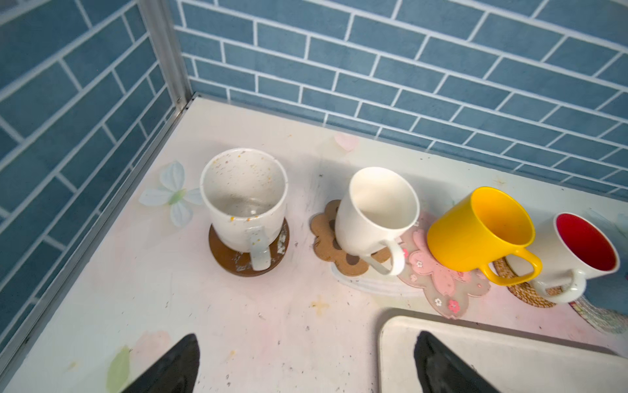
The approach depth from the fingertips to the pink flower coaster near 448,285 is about 0.179 m.
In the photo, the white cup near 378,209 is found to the right of the gripper.
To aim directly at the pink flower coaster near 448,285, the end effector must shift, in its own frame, down.
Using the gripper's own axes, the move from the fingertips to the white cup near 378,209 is 0.098 m right, 0.051 m down and 0.208 m forward.
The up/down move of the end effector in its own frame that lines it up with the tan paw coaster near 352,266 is 0.121 m down.
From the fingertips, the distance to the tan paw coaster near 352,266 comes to 0.225 m.
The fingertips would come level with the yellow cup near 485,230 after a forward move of 0.159 m.
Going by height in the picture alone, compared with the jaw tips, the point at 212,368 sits lower.
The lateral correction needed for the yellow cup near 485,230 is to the right.
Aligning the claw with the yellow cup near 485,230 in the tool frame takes 0.211 m right and 0.051 m down.
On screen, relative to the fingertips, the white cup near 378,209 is higher.
